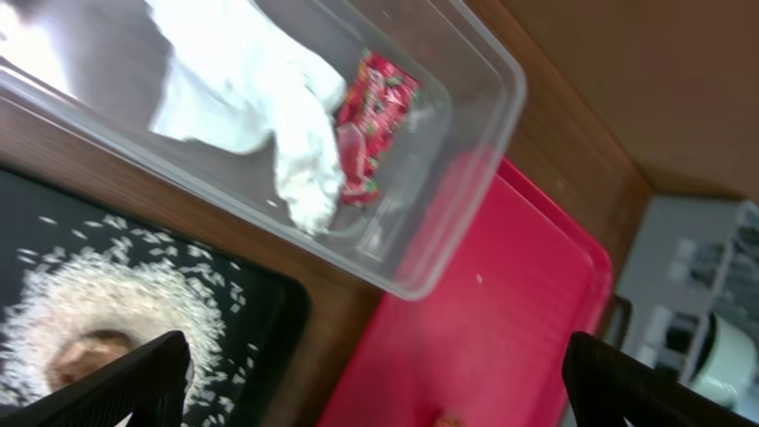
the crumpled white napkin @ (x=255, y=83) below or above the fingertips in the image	above
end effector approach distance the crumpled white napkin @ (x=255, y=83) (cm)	20.2
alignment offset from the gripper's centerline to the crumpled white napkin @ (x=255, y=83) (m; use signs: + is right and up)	(-0.084, 0.038)
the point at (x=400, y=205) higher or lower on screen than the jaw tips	higher
